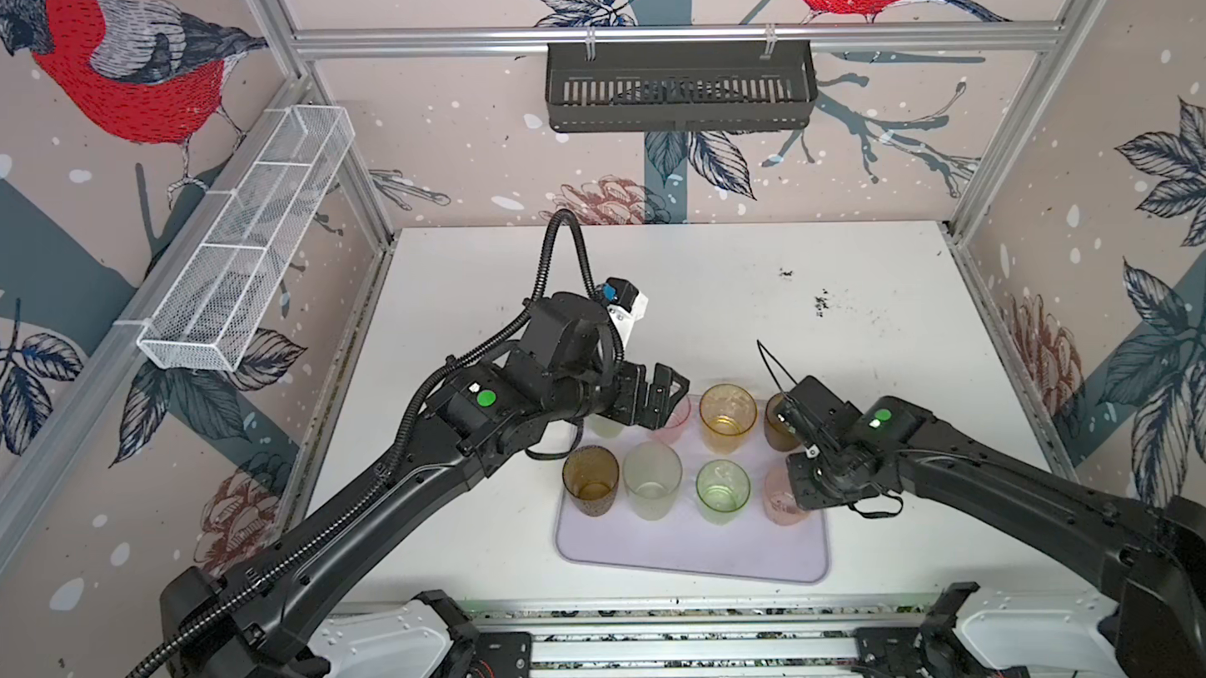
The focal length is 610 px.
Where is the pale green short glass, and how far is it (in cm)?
(603, 426), 93.9 cm
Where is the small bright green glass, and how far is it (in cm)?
(723, 486), 87.4 cm
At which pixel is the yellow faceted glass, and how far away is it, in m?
(725, 415), 0.941 m
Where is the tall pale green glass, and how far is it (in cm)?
(651, 470), 81.6 cm
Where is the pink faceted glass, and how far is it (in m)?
(683, 413), 0.880 m
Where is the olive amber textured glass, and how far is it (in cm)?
(591, 476), 85.4 cm
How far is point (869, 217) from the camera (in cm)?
125.3
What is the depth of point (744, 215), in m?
1.248
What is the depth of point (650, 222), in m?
1.251
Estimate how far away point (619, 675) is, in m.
0.742
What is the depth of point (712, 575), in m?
0.810
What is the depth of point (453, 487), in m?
0.469
